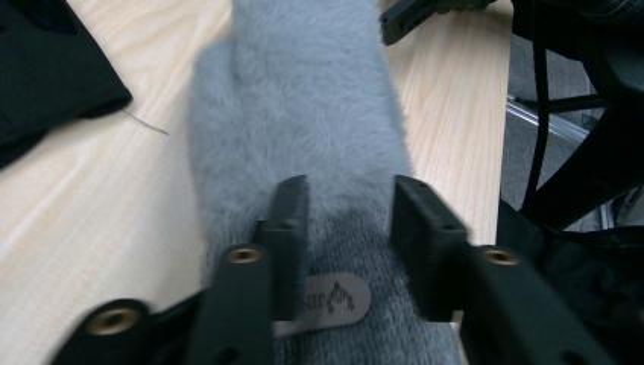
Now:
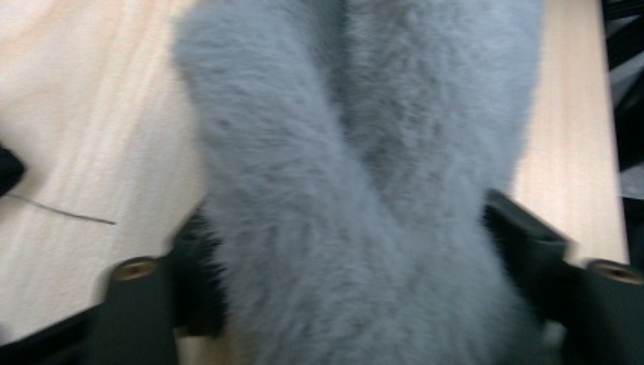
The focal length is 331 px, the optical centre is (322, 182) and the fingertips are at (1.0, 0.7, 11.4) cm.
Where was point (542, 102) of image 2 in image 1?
[452, 115]
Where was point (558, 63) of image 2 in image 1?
[467, 94]
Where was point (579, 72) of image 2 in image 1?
[483, 102]
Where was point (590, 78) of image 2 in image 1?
[490, 107]
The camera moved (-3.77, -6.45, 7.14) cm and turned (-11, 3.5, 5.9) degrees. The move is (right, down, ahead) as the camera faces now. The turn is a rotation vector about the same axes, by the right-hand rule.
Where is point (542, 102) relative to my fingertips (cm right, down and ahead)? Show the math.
Same point in image 1: (452, 115)
Lens distortion: small
With the camera's turn undone = (452, 115) rotated by (11, -3.5, -5.9) degrees = (425, 35)
Disparity in x = 425 - 542 = -117 px
Pixels from centre = 425 - 322 = 103 px
Depth = (focal length * move right - pixels from centre * move ahead) / disparity = (331 * (-3.77) - 103 * 7.14) / (-117) = (-1247.87 - 735.42) / (-117) = -1983.29 / (-117) = 17.0 cm
Right of the camera: about 11.5 cm
Down from the camera: about -4.1 cm
From the fingertips = (right, down, depth) - fingertips = (11.5, -4.1, 17.0) - (1.0, 0.7, 11.4) = (10.5, -4.8, 5.6) cm
Would closing now pinch that exact spot? no
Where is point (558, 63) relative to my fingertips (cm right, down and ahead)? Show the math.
Same point in image 1: (467, 94)
Lens distortion: small
With the camera's turn undone = (467, 94) rotated by (11, -3.5, -5.9) degrees = (440, 10)
Disparity in x = 440 - 558 = -118 px
Pixels from centre = 440 - 322 = 118 px
Depth = (focal length * move right - pixels from centre * move ahead) / disparity = (331 * (-3.77) - 118 * 7.14) / (-118) = (-1247.87 - 842.52) / (-118) = -2090.39 / (-118) = 17.7 cm
Right of the camera: about 12.8 cm
Down from the camera: about -6.5 cm
From the fingertips = (right, down, depth) - fingertips = (12.8, -6.5, 17.7) - (1.0, 0.7, 11.4) = (11.8, -7.2, 6.3) cm
Would closing now pinch that exact spot? no
